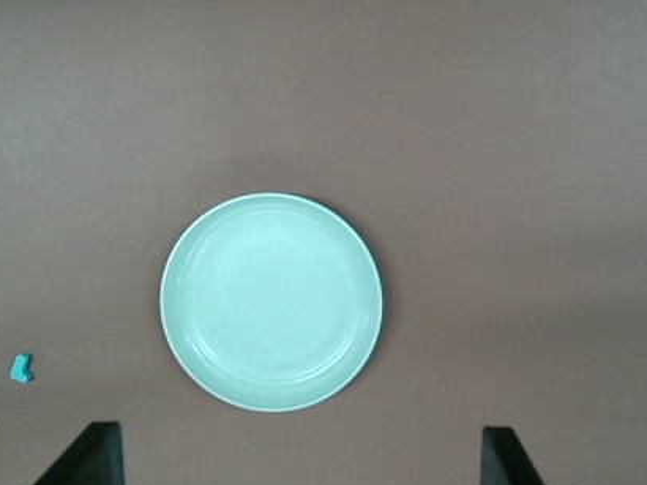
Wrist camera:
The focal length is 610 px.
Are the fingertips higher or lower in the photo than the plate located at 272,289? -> The fingertips are lower in the photo.
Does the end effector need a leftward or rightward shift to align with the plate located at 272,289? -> It's left for the plate located at 272,289.
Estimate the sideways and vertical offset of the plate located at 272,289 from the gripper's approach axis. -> It's 55 mm left and 53 mm down.
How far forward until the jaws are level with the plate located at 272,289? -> About 398 mm along the axis.
